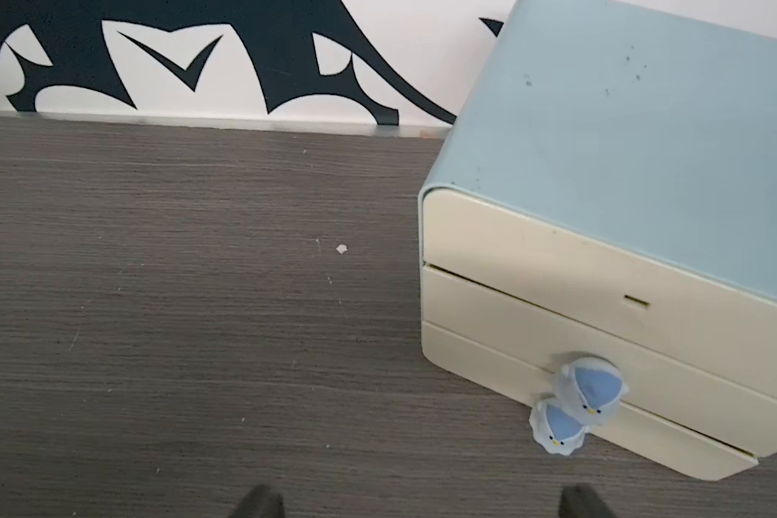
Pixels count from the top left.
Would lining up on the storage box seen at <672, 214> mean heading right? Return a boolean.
true

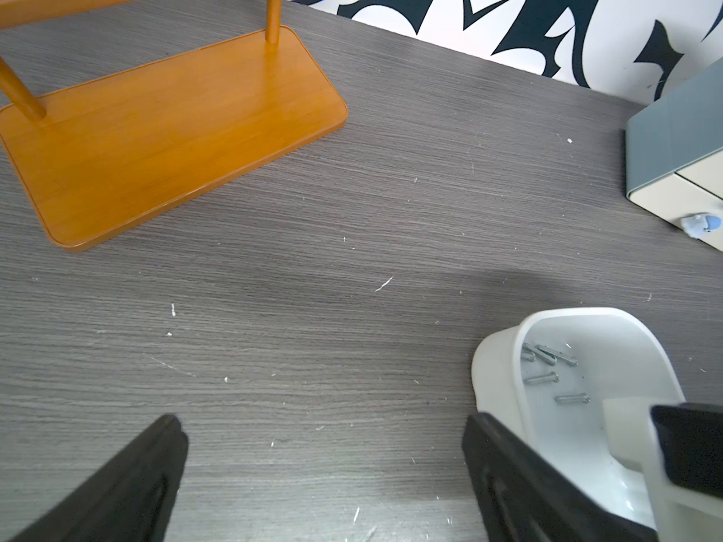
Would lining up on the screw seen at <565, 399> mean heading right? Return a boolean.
true

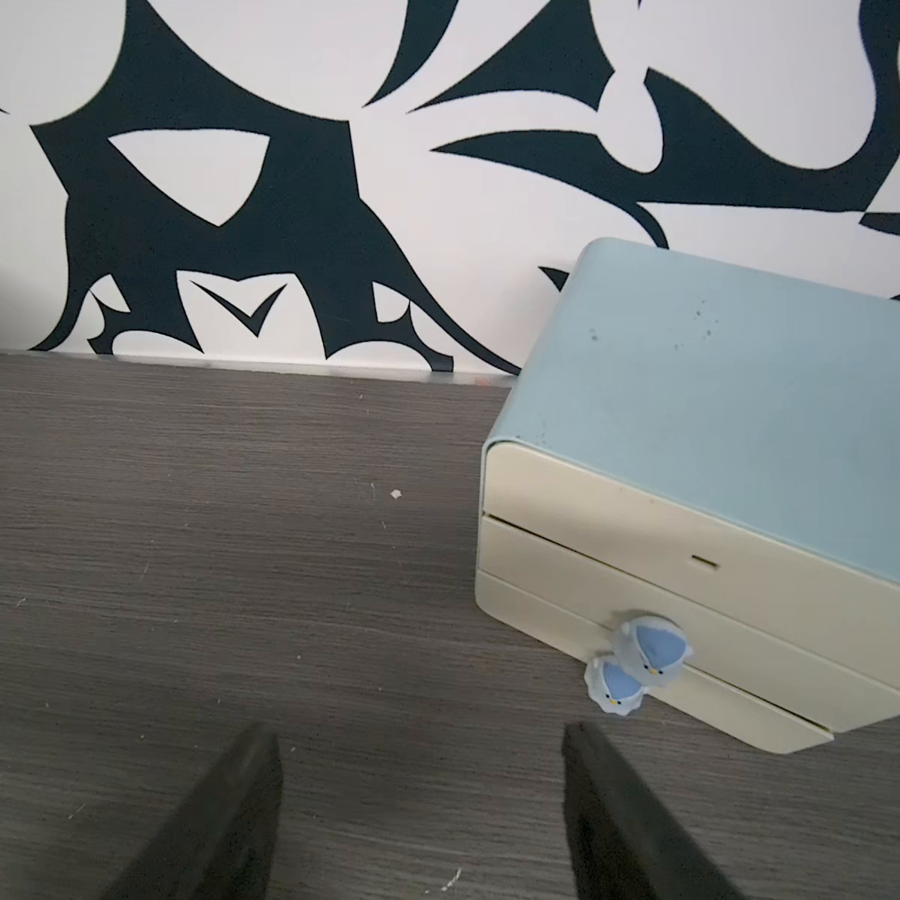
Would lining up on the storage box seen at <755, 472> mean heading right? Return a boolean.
true

